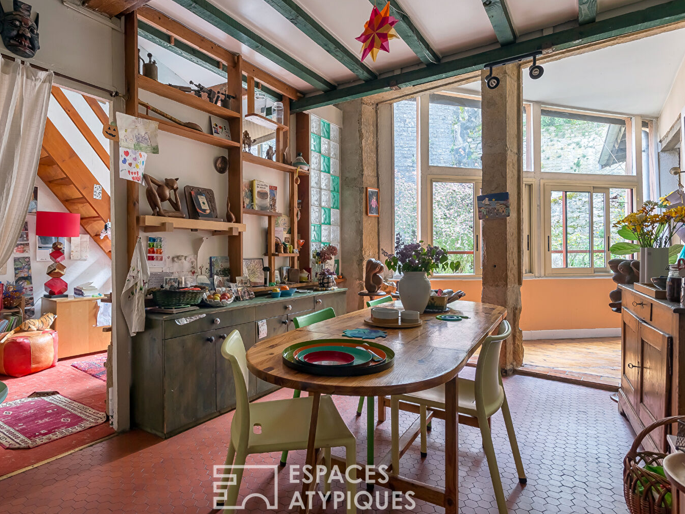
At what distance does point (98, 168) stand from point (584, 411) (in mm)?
5895

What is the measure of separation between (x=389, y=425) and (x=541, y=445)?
3.17ft

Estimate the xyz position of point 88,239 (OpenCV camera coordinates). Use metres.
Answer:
(-3.46, -0.24, 5.23)

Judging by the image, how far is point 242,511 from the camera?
6.33 ft

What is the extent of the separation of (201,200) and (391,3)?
2.04 meters

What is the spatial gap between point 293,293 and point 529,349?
3385 mm

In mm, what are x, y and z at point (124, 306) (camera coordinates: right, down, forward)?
(-1477, 337, 2622)

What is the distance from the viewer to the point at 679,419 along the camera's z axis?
1.66 m

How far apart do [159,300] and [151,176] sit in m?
0.96

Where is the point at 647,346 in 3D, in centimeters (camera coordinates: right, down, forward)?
(183, 54, 255)

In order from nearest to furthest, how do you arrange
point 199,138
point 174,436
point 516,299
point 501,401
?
point 501,401 → point 174,436 → point 199,138 → point 516,299

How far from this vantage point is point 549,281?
5893mm

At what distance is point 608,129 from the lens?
20.6 ft

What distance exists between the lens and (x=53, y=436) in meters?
2.61

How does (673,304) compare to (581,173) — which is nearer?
(673,304)

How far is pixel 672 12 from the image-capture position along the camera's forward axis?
282 centimetres

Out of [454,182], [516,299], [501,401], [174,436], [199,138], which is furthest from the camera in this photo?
[454,182]

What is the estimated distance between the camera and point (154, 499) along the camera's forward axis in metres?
1.97

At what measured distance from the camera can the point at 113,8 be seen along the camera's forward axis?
97.3 inches

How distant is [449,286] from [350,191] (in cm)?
191

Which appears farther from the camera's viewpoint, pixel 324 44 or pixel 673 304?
pixel 324 44

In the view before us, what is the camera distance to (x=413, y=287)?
2.50 m
